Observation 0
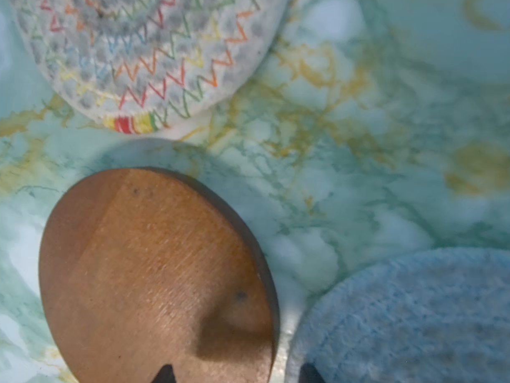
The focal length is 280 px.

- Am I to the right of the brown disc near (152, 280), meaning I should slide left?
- Yes
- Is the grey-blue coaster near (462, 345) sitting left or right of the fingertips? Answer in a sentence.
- That's right.
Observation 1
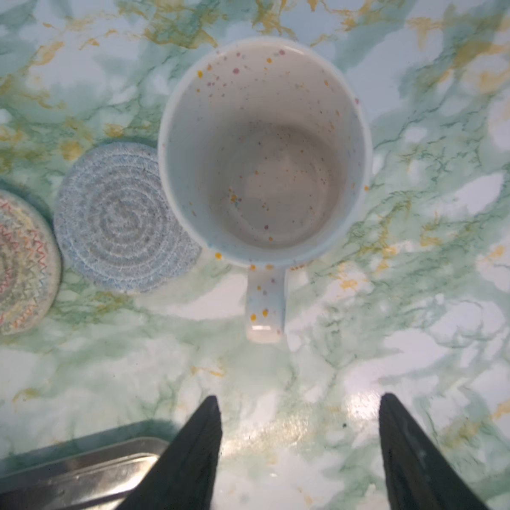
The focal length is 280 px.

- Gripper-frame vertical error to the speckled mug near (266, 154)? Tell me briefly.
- Looks like 0.053m up.
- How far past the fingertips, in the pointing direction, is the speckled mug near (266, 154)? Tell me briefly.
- 0.150m.
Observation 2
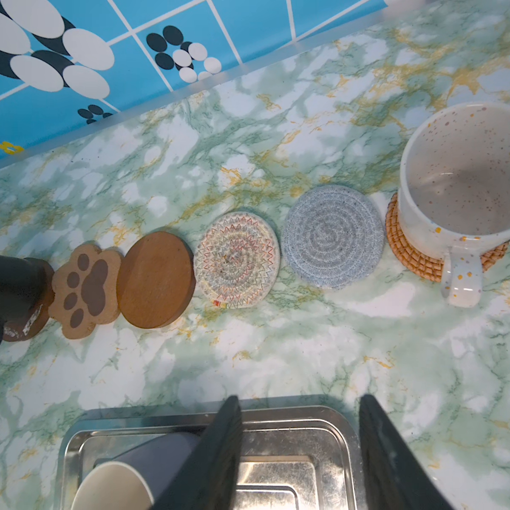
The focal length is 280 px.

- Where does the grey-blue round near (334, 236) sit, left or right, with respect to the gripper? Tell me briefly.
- Right.
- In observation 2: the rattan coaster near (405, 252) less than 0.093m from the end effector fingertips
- No
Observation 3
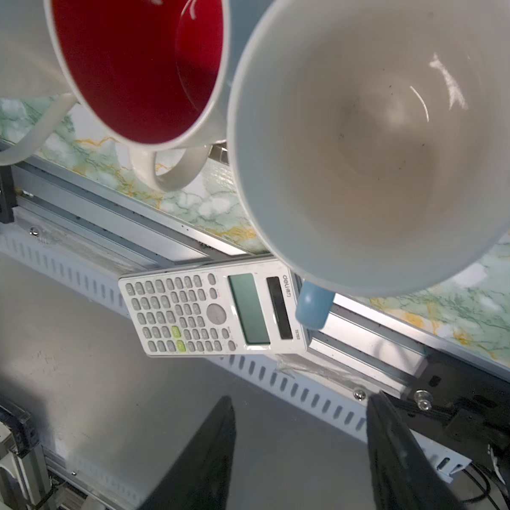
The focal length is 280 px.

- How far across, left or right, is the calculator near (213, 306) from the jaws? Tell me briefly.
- About 0.064m left.
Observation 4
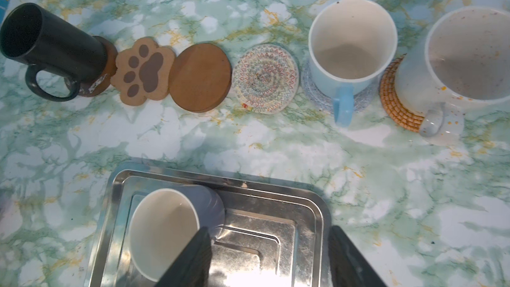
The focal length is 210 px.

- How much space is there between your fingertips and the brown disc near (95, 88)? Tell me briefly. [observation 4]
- 0.429m.
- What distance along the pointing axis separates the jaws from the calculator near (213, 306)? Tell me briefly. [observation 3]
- Approx. 0.123m.
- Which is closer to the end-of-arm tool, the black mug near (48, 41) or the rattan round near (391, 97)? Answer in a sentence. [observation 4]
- Closer one's the rattan round.
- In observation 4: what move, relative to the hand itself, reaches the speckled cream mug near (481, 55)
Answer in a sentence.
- The move is 0.242m right, 0.042m up and 0.179m forward.
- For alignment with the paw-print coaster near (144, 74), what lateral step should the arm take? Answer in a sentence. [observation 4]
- That's 0.213m left.
